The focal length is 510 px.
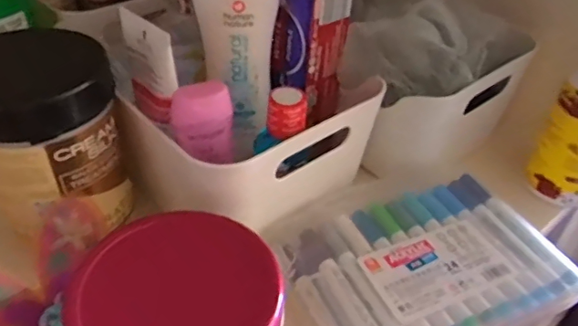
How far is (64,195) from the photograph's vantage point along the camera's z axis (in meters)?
0.319

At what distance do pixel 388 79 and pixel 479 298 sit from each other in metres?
0.172

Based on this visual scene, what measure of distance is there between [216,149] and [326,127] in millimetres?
79

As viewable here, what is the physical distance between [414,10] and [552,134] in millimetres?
150

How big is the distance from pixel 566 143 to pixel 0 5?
17.97 inches

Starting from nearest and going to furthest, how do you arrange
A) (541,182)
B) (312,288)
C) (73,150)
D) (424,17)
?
1. (73,150)
2. (312,288)
3. (424,17)
4. (541,182)

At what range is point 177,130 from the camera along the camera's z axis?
0.317 meters

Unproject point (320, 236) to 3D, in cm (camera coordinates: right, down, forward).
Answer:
(2.2, 5.1, 35.7)

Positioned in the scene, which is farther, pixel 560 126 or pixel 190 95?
pixel 560 126

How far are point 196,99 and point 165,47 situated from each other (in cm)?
4.3

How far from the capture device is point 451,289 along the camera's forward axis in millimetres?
324

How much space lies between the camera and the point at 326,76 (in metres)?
0.398

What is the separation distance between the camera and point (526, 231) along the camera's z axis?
0.367 meters

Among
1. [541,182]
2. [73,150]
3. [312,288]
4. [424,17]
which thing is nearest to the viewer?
[73,150]

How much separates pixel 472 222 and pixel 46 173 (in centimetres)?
28.6

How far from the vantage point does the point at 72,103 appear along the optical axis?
310mm

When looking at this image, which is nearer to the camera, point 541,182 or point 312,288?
point 312,288

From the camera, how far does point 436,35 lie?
0.378m

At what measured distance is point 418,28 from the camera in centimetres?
38.0

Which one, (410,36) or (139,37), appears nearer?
(139,37)

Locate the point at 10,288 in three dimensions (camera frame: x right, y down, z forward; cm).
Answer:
(-16.1, 7.2, 30.3)

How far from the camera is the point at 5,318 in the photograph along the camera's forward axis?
29.9cm

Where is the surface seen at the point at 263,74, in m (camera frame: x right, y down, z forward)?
(-0.019, -0.066, 0.384)
